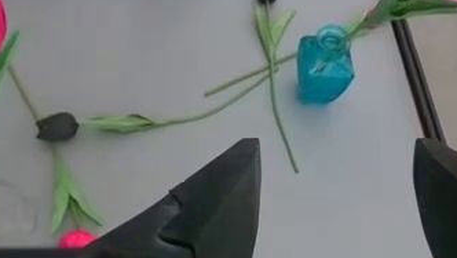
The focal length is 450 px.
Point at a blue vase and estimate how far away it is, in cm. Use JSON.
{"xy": [322, 66], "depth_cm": 56.3}
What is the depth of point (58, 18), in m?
0.643
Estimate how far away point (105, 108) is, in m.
0.583
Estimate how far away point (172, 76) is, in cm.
62.5
